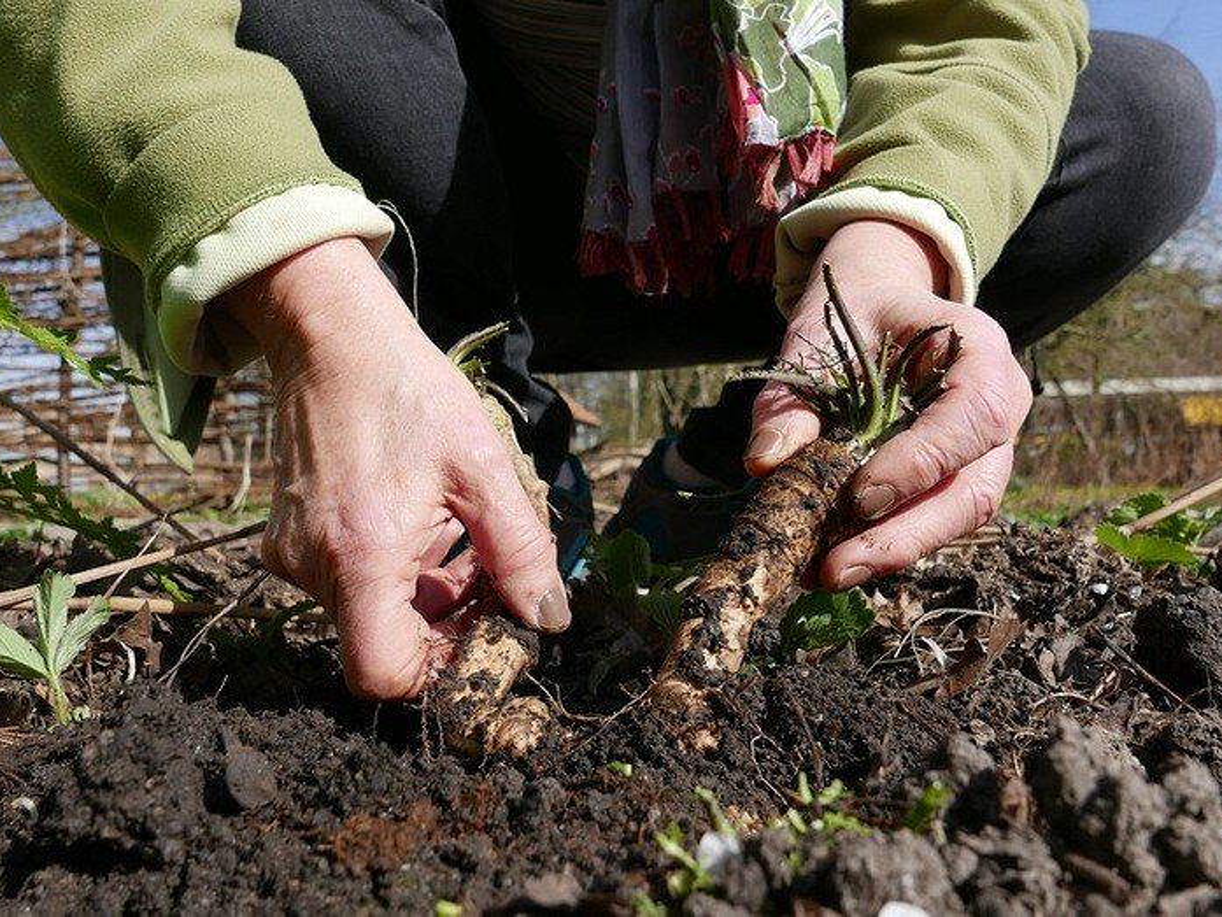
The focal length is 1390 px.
The thick root located at <495, 651> lies at a distance from the sleeve cuff located at <248, 260> of about 17.5cm.
The sleeve cuff located at <248, 260> is at a depth of 52.5cm.
The distance between the camera and the thick root located at <495, 651> comes out to 50.3cm.
The Euclidean distance from the spot at pixel <367, 32> to the spot at pixel <618, 79> measures 14.0cm.
Of the spot at pixel <951, 144> and the spot at pixel <300, 367>, the one with the larger depth is the spot at pixel <951, 144>.
